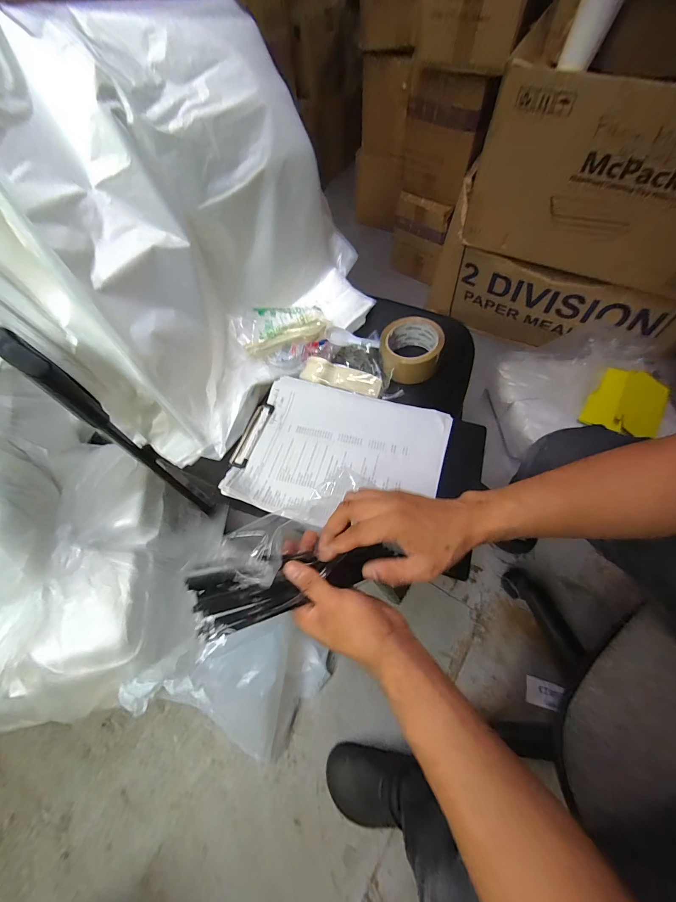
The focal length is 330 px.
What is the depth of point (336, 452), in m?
0.456
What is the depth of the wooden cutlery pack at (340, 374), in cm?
54.4
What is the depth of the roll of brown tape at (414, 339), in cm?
52.7
